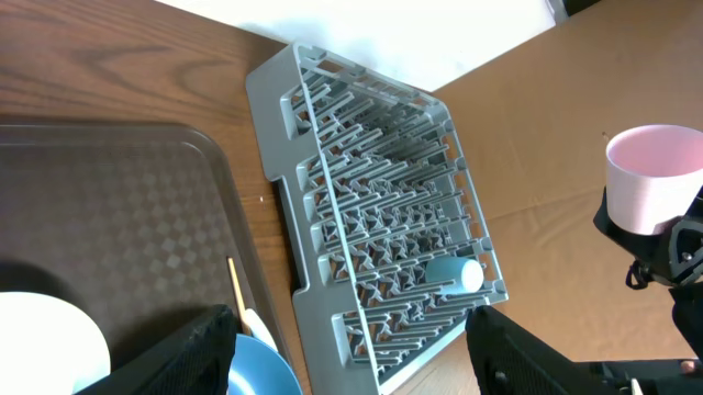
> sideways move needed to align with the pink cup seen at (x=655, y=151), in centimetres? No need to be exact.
26 cm right
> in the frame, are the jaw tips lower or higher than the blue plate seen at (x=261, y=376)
Higher
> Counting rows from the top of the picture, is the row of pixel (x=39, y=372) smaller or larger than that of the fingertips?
Larger
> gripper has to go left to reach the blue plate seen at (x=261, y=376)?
Yep
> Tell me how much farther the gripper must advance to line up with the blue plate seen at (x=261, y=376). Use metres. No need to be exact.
0.18 m
